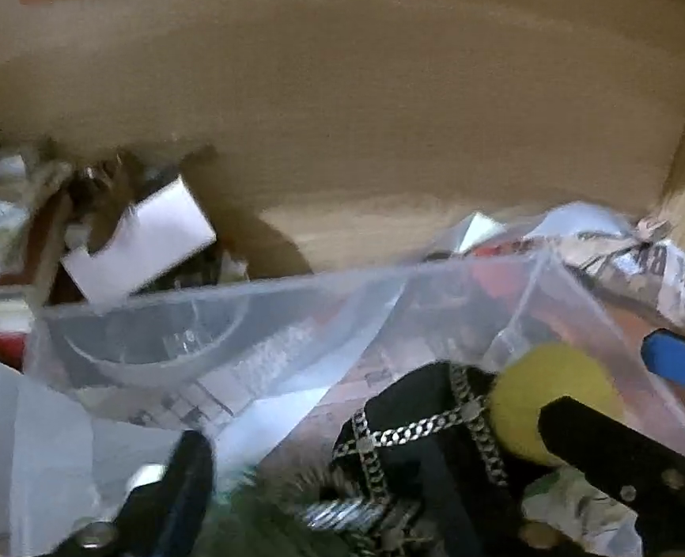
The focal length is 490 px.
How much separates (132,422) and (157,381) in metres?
0.025

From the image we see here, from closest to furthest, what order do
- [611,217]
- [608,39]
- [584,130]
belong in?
[608,39], [584,130], [611,217]

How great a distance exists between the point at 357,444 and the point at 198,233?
0.122 meters

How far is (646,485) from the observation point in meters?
0.096

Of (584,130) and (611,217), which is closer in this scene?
(584,130)

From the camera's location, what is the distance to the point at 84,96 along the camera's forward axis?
8.95 inches

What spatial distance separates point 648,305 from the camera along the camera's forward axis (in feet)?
1.201

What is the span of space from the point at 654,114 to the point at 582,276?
167 mm

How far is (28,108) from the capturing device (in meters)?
0.218

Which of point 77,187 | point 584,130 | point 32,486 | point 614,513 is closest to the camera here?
point 32,486

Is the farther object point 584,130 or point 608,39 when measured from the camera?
point 584,130

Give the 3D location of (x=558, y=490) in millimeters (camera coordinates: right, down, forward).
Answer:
(75, 71, 144)

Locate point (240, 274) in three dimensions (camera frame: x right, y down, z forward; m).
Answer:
(-0.056, -0.002, 0.265)

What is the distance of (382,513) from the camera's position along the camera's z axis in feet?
0.557

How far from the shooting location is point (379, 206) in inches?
13.25

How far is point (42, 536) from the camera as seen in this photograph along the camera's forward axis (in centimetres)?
10.9

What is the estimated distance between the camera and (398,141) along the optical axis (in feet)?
1.017

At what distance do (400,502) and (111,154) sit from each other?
23.7 centimetres

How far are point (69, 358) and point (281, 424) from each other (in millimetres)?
109

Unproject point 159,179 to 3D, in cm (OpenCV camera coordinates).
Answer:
(-8.7, -4.9, 21.8)

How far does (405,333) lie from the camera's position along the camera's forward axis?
0.290 meters

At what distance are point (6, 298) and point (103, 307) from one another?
4.4 centimetres

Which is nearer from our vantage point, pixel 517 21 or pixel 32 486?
pixel 32 486
